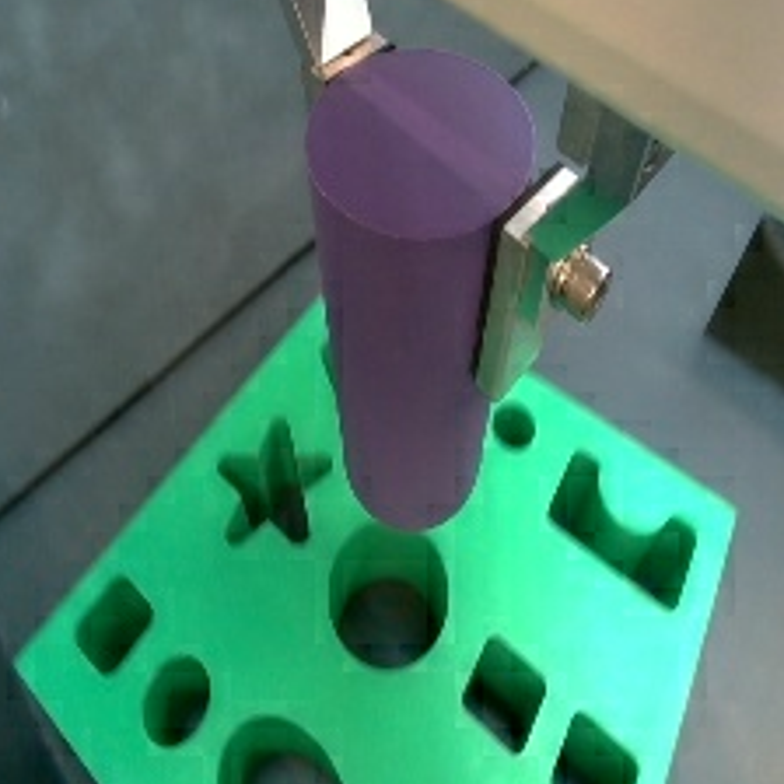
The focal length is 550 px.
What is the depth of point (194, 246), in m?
0.362
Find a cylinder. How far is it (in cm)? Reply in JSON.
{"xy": [418, 278], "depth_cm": 11.3}
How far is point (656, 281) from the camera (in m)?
0.405
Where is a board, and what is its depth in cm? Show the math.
Pixel: (530, 575)
Edge pixels: (116, 540), (687, 695)
Size in the image = √((687 - 116)² + (695 - 540)²) = 592 px
Real size ≈ 24.9 cm
Depth = focal length × real size / size in the image = 550 × 24.9 / 592 = 23.1 cm
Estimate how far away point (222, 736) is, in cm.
20.9
